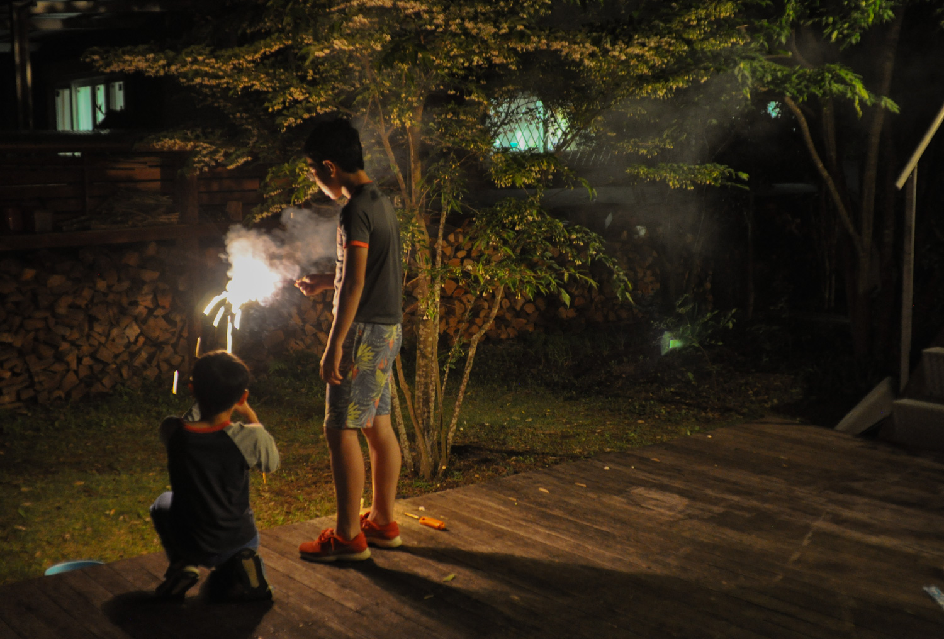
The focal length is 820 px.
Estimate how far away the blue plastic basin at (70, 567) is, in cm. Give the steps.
Opposite edges: (44, 574), (103, 562)
Real size ≈ 25.9 cm
Size in the image = √((103 − 44)² + (574 − 562)²) = 60 px
Depth = focal length × real size / size in the image = 820 × 25.9 / 60 = 354.0 cm
